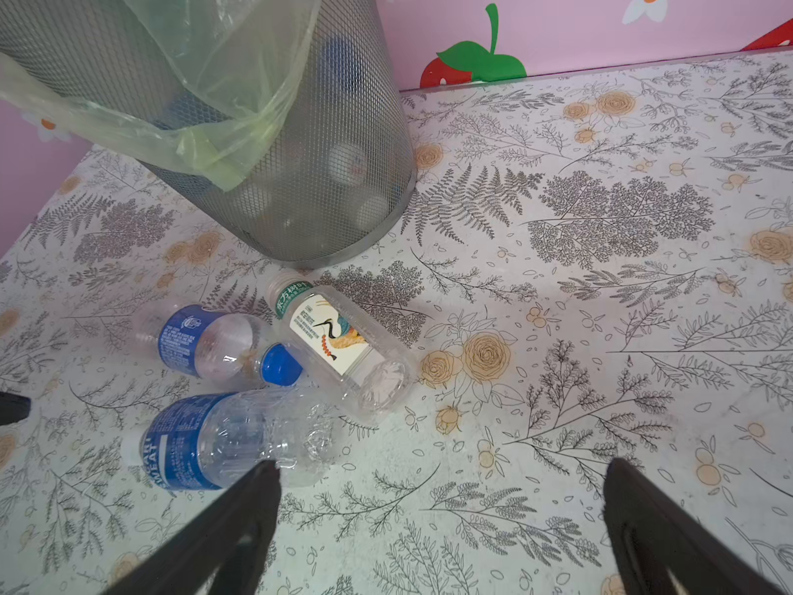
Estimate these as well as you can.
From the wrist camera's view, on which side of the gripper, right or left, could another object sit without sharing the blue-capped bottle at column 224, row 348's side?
Right.

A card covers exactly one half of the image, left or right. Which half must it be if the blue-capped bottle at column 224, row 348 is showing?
Right.

